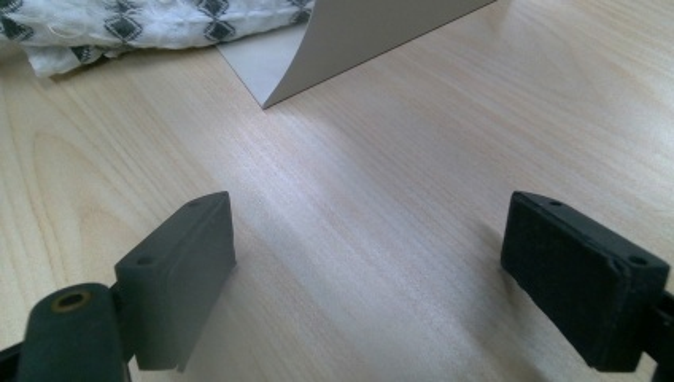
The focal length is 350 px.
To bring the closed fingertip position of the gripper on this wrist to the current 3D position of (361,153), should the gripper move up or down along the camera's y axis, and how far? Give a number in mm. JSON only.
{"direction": "up", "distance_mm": 20}

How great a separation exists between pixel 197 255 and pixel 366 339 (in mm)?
50

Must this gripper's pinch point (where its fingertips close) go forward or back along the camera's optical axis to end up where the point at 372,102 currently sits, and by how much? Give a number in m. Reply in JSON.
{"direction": "forward", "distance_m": 0.021}

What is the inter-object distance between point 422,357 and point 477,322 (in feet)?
0.060

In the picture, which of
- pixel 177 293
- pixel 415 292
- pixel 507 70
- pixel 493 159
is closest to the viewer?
pixel 177 293

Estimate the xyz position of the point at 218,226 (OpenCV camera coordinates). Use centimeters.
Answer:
(-2.7, 0.8, 8.1)

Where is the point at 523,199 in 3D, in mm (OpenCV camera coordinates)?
(45, 2, 83)

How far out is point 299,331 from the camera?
94 millimetres

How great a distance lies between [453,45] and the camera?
14.9cm

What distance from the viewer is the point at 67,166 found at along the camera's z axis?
12.1 cm

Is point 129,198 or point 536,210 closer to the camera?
point 536,210

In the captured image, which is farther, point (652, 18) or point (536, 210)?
point (652, 18)

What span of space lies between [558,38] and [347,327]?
0.151m

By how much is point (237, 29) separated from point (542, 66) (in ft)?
0.423

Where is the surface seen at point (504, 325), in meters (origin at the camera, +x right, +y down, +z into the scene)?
(0.046, 0.037, 0.094)

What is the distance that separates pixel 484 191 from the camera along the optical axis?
0.374 ft

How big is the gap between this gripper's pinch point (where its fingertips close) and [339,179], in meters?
0.014

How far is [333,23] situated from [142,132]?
8.0 centimetres

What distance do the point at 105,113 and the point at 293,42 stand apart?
0.080 meters

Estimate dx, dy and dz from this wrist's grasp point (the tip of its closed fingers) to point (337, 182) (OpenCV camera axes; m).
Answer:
(-0.008, -0.009, 0.004)

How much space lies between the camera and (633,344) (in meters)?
0.061

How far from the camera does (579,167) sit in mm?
118

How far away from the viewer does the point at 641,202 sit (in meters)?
0.112

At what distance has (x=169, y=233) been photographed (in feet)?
0.226

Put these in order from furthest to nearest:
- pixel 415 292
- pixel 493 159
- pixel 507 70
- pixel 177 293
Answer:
pixel 507 70 → pixel 493 159 → pixel 415 292 → pixel 177 293

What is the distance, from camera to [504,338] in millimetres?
92

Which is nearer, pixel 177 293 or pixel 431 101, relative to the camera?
pixel 177 293
